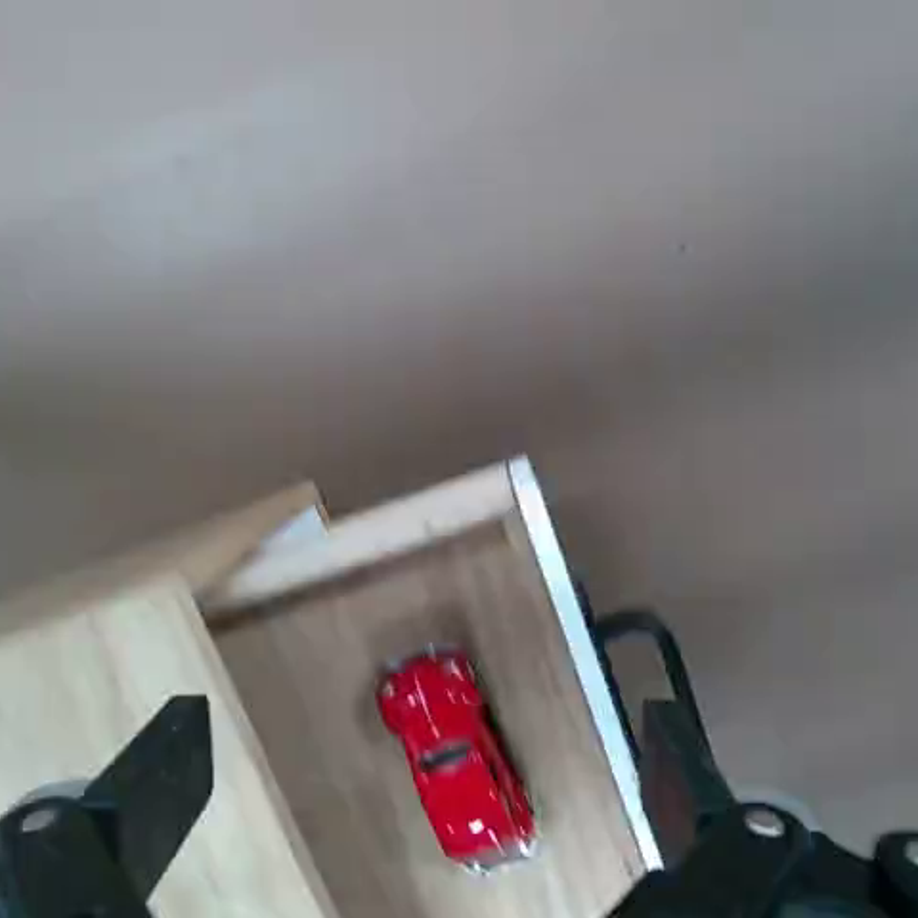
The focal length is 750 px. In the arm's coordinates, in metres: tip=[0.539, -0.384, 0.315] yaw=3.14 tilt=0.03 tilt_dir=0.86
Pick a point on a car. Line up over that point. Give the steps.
Car: pixel (454, 758)
Where the gripper would land: (475, 474)
Gap right in the picture ≈ -0.005 m
Gap up in the picture ≈ -0.109 m
Picture right, in the arm's axes = (cos(yaw), sin(yaw)) = (cos(3.14), sin(3.14)) = (-1.000, 0.002)
Picture up, in the arm's axes = (-sin(yaw), cos(yaw)) = (-0.002, -1.000)
Move = gap right * picture right + gap up * picture up = -0.005 * (-1.000, 0.002) + (-0.109) * (-0.002, -1.000) = (0.005, 0.109) m
New position = tip + move = (0.539, -0.384) + (0.005, 0.109) = (0.544, -0.275) m
Length of the move = sqrt(0.005^2 + 0.109^2) = 0.109 m
Lined up before moving (within 0.02 m)? 0.109 >= 0.02, so no
